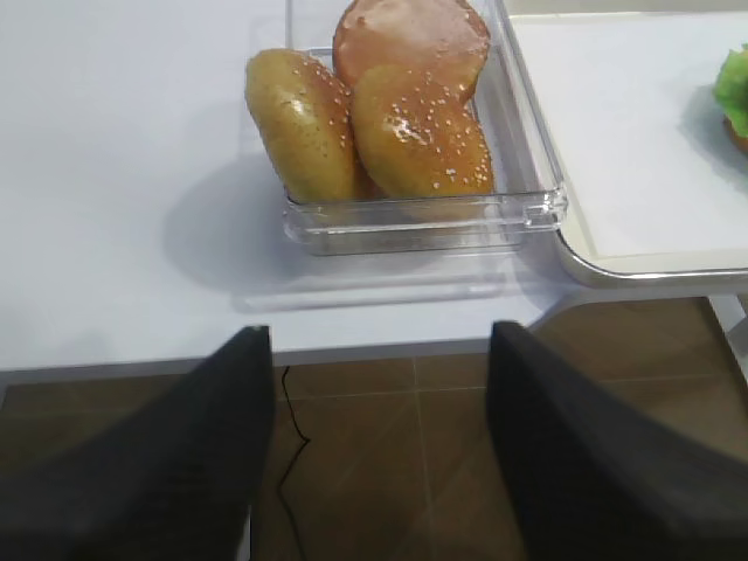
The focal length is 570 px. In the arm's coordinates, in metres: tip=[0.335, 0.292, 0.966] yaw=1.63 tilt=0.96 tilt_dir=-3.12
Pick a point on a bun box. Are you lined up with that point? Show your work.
Bun box: at (531, 212)
Spot straight below the gripper: (355, 510)
Error right in the image: about 0.082 m
Error up in the image: about 0.125 m
Image right, in the arm's axes = (cos(yaw), sin(yaw)) = (cos(1.63), sin(1.63)) = (-0.059, 0.998)
Image up, in the arm's axes = (-sin(yaw), cos(yaw)) = (-0.998, -0.059)
Move = error right * image right + error up * image up = 0.082 * (-0.059, 0.998) + 0.125 * (-0.998, -0.059) = (-0.130, 0.074) m
Goal = tip + move = (0.335, 0.292) + (-0.130, 0.074) = (0.205, 0.366) m
Length of the move = sqrt((-0.130)^2 + 0.074^2) = 0.150 m
Lined up (within 0.02 m)? 0.150 >= 0.02, so no
